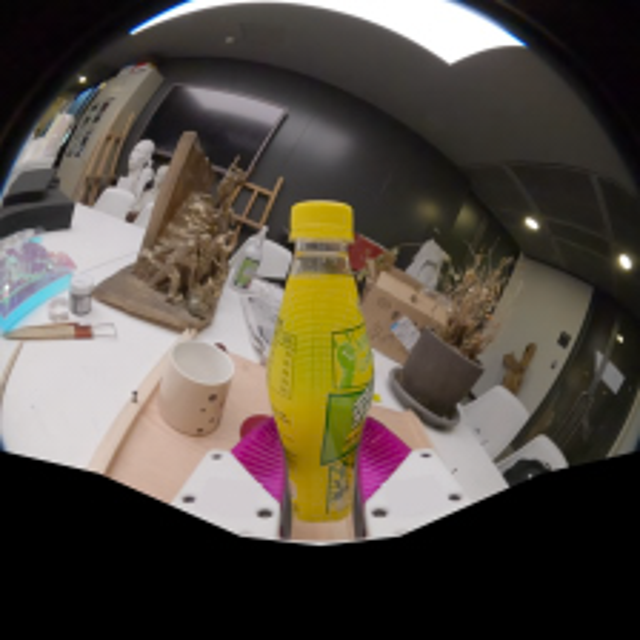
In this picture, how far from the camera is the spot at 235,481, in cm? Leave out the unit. 7.9
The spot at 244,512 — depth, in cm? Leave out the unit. 6.1
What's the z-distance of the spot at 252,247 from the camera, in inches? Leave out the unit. 30.2
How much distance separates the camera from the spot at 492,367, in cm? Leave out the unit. 328.7
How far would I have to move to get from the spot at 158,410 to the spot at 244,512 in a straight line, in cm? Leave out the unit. 28.1
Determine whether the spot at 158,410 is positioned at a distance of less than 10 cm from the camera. No.
